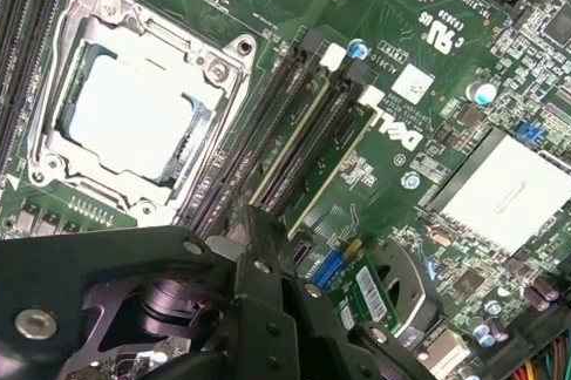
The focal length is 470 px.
Operator: Do you know how wide the CPU socket located at (141,101) is (cm)? Format: JSON
Robot: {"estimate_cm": 7.5}
Operator: What's the distance to the CPU socket located at (141,101) from the camera position (cm)? Format: JSON
Robot: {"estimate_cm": 18.9}
